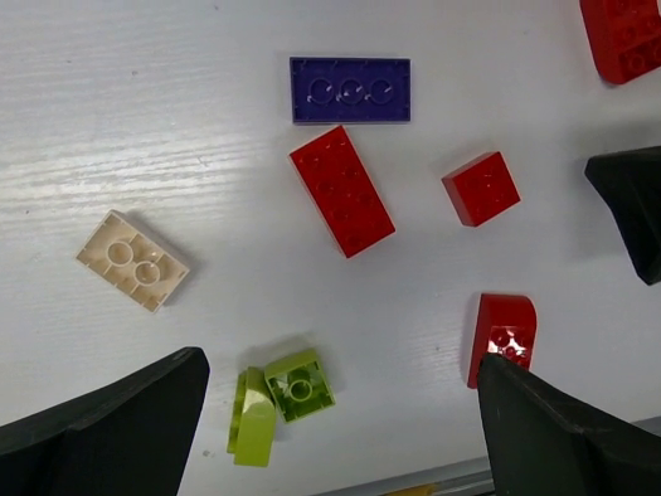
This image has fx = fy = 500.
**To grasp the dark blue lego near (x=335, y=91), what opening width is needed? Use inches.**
1.3 in

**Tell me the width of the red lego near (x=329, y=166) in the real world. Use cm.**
3.1 cm

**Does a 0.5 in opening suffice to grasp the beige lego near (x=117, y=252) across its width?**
No

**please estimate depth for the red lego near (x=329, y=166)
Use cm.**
25.8 cm

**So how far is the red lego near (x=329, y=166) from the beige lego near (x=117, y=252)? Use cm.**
11.6 cm

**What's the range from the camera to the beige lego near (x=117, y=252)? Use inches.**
9.8 in

